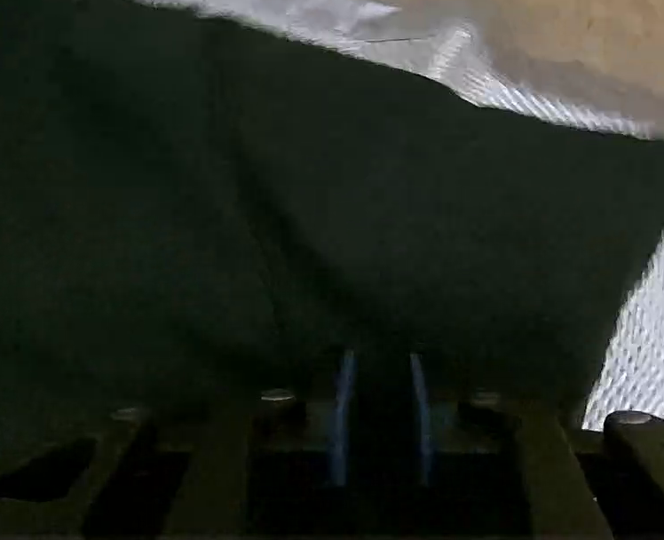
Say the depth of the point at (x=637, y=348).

The point at (x=637, y=348) sits about 186 mm away.

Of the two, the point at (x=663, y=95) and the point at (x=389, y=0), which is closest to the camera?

Pretty sure it's the point at (x=663, y=95).

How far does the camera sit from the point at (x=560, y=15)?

Looks like 262 mm.

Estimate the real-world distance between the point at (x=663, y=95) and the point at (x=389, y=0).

I'd say 137 mm.

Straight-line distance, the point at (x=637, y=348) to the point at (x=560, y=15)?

approx 157 mm

